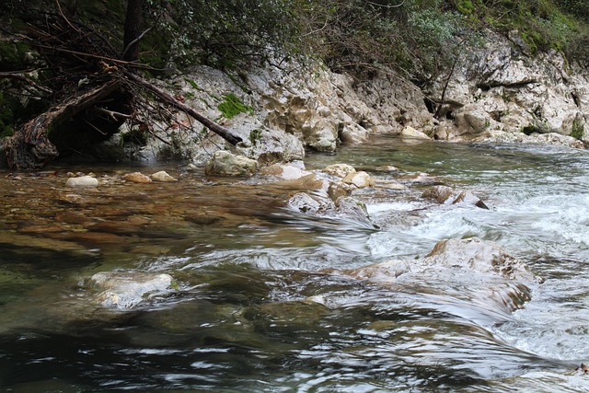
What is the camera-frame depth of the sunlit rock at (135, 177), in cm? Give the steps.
Edge pixels: (122, 177), (151, 178)
Actual size parallel to the image plane ≈ 37.5 cm
Size in pixels = √((151 − 122)² + (178 − 177)²) = 29 px
Focal length ≈ 520 px
Distance from the camera = focal length × actual size / size in pixels = 520 × 37.5 / 29 = 672.4 cm
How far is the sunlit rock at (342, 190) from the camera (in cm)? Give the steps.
Edge pixels: (327, 189), (354, 189)
Actual size parallel to the image plane ≈ 35.0 cm
Size in pixels = 354 − 327 = 27 px
Distance from the camera = focal length × actual size / size in pixels = 520 × 35.0 / 27 = 674.1 cm
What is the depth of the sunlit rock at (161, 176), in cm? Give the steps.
Edge pixels: (150, 178), (176, 178)
Actual size parallel to the image plane ≈ 35.1 cm
Size in pixels = 176 − 150 = 26 px
Distance from the camera = focal length × actual size / size in pixels = 520 × 35.1 / 26 = 702.0 cm
